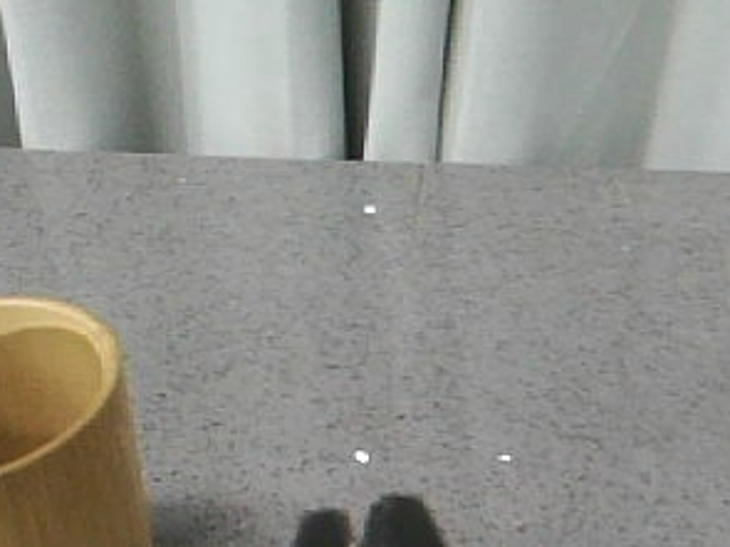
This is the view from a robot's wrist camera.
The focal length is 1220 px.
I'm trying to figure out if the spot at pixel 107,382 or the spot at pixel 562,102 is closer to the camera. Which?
The spot at pixel 107,382
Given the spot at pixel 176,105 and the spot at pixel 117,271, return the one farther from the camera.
The spot at pixel 176,105
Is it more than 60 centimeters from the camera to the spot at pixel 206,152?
Yes
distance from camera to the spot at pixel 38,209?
64.7 centimeters
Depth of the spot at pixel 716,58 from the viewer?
65.8 centimeters
